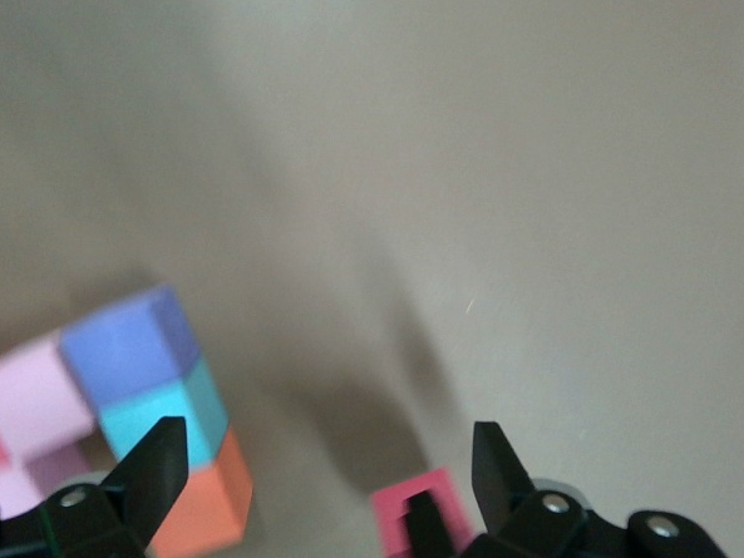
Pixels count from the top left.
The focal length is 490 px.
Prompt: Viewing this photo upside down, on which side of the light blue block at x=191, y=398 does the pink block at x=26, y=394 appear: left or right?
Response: right

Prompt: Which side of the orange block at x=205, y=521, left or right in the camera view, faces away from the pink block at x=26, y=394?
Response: right

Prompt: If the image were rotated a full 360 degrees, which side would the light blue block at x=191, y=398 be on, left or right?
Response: left

